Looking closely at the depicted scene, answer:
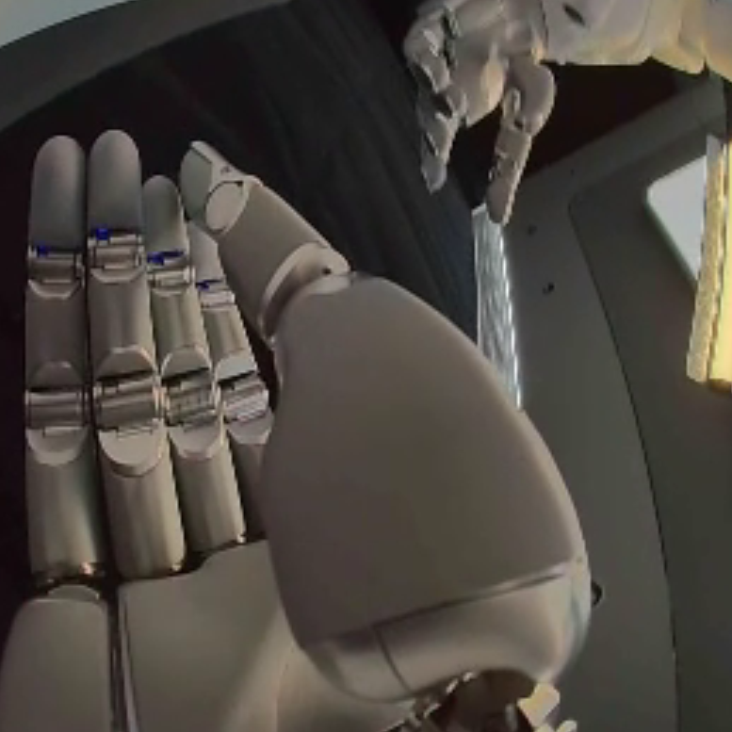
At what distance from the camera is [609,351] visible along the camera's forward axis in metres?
1.70

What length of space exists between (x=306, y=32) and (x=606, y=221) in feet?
6.68

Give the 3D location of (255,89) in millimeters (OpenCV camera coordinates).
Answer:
(-264, -552, 811)

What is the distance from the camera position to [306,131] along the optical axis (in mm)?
997

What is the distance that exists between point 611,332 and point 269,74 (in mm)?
1815

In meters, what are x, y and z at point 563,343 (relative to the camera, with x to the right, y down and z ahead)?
(1.064, -0.077, 1.914)

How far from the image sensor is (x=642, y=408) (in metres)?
1.44

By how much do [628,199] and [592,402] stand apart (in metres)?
1.28

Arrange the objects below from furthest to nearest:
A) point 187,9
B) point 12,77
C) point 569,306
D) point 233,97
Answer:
point 569,306 > point 233,97 > point 187,9 > point 12,77

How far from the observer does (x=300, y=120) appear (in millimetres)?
992

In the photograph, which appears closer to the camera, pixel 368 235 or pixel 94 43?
pixel 94 43

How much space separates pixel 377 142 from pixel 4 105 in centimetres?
154.0

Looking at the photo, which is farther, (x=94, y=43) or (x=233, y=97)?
(x=233, y=97)

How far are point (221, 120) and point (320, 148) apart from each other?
423 mm

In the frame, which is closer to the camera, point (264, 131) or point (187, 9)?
point (187, 9)

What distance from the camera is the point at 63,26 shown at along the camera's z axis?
0.533 ft

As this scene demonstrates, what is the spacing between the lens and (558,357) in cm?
188.7

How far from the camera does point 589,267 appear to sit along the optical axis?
206.2 cm

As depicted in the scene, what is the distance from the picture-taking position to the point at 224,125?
2.231 ft

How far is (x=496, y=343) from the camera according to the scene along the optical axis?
206.7 centimetres

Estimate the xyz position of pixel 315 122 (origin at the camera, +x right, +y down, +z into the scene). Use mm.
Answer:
(-146, -601, 1066)

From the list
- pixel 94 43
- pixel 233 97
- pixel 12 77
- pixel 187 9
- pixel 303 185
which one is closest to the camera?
pixel 12 77

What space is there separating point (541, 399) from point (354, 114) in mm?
1376
